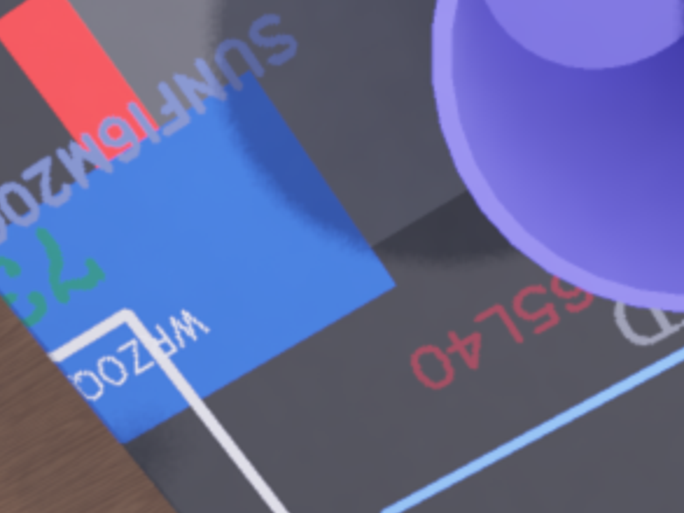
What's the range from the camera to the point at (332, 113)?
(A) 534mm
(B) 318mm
(B)
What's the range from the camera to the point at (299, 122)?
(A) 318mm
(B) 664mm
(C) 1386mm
(A)
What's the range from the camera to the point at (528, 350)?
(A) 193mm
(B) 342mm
(B)
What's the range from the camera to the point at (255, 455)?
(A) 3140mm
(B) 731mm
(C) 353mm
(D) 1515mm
(C)
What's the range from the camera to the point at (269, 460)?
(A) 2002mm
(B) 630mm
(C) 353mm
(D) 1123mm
(C)
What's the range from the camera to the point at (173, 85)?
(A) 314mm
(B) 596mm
(A)
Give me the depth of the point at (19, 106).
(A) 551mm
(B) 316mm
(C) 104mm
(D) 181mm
(B)
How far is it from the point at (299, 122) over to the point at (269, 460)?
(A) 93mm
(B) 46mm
(A)
